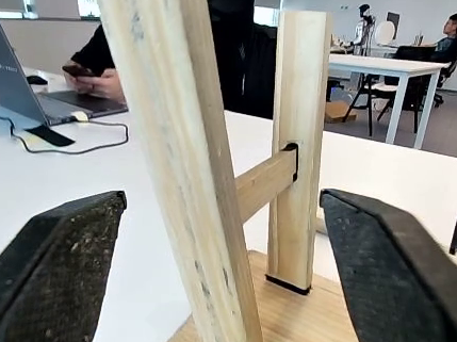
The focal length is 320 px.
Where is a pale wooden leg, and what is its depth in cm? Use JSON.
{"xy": [304, 41], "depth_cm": 19.4}
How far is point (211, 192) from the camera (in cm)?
12.5
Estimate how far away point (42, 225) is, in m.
0.068
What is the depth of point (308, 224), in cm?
23.4
